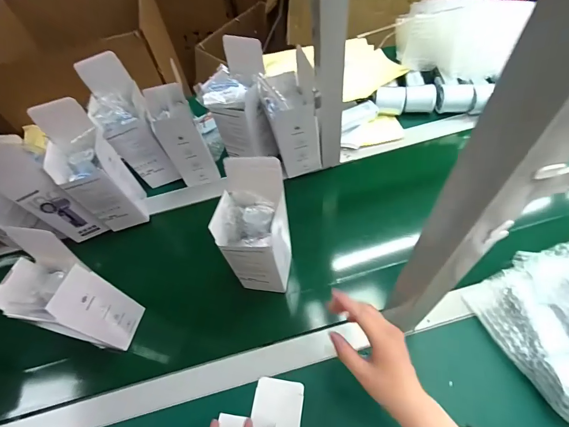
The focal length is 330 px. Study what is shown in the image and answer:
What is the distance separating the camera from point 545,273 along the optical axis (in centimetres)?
46.8

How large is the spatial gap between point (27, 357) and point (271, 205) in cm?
56.5

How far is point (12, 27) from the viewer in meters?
0.841

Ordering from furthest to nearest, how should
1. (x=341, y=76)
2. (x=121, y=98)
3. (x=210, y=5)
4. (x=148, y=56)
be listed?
(x=210, y=5), (x=148, y=56), (x=121, y=98), (x=341, y=76)

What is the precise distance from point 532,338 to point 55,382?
2.712 feet

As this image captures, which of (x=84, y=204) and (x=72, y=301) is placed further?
(x=84, y=204)

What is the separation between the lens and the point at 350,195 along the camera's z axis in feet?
2.695

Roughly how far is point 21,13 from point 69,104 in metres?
0.622

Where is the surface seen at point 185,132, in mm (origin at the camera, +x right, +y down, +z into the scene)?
(-167, -138, 565)

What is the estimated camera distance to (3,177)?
1.727 feet

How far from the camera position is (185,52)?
1801 millimetres

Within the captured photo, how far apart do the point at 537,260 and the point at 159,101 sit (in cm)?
63.2

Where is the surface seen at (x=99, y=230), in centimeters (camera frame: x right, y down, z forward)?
(-35.5, 3.2, 64.2)

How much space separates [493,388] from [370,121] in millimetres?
519

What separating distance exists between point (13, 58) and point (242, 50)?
2.178 ft

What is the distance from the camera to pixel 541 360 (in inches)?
16.60

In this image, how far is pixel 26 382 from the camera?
0.626 metres

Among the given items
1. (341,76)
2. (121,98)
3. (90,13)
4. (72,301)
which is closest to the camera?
(72,301)

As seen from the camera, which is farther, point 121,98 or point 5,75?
point 5,75

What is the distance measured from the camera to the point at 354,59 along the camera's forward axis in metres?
0.817

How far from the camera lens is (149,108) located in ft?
1.894

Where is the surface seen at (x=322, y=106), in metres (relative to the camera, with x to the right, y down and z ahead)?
(0.064, -0.179, 0.560)

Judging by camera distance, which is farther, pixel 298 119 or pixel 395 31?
pixel 395 31
